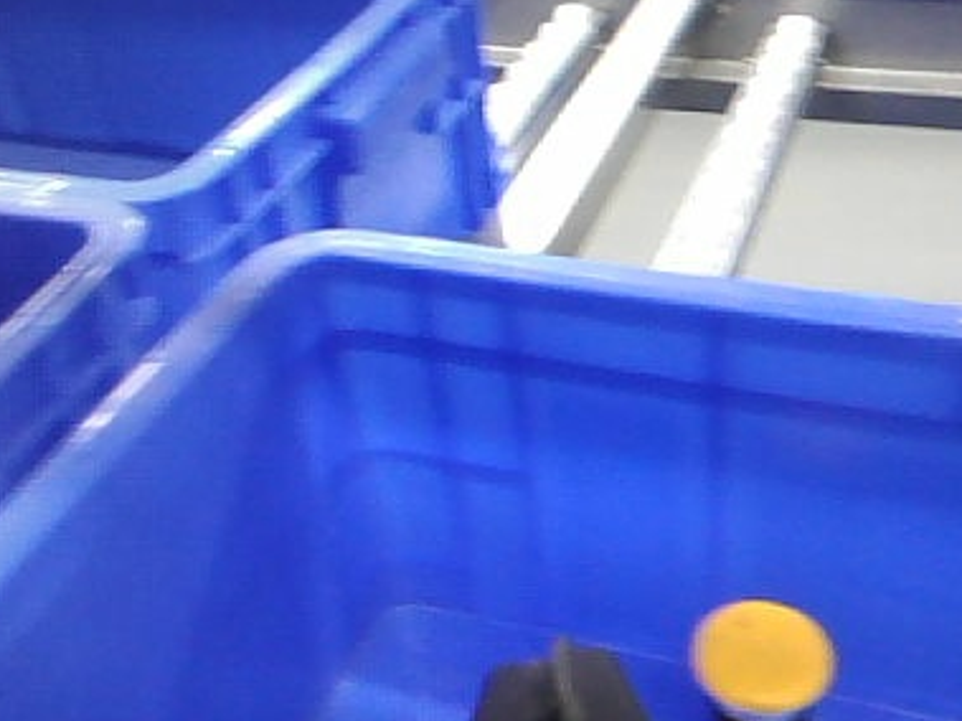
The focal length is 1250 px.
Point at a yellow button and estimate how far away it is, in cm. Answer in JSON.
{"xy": [760, 656], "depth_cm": 35.5}
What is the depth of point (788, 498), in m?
0.384
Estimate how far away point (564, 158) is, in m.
0.747
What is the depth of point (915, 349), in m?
0.335
